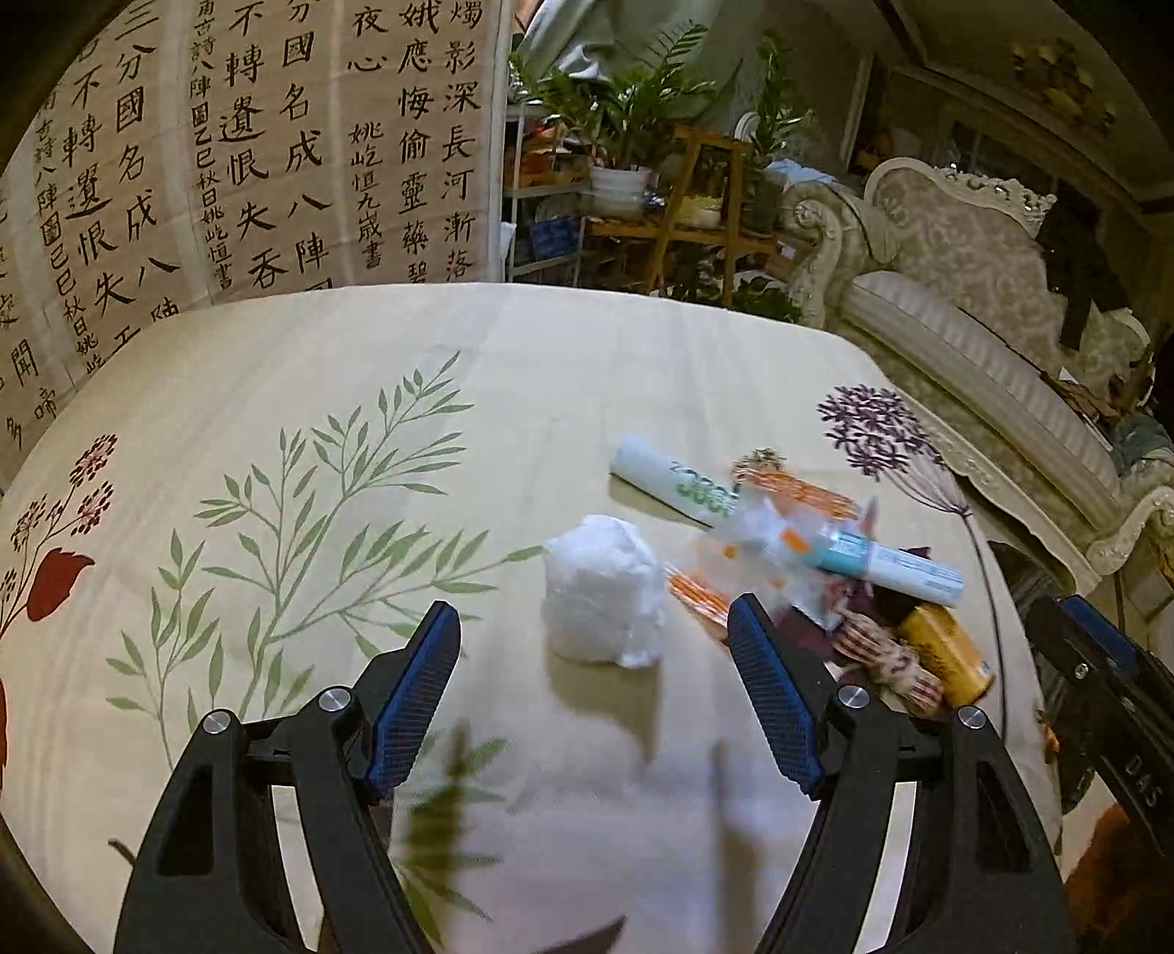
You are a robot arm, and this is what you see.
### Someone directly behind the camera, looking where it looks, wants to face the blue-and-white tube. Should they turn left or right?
Right

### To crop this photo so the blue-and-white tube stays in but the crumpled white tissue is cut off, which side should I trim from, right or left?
Left

